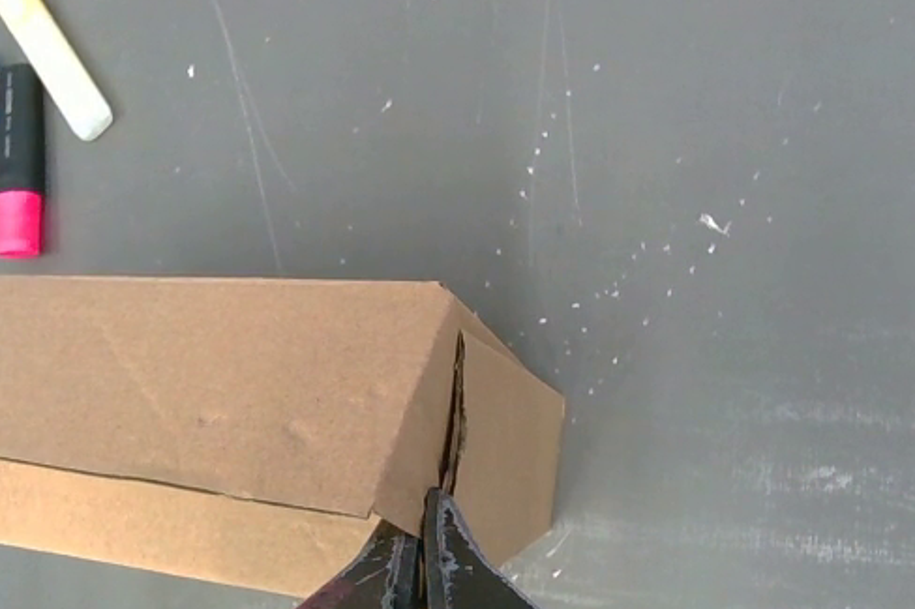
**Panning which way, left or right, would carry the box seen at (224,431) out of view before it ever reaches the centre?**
right

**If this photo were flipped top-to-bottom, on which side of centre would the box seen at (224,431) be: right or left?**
left

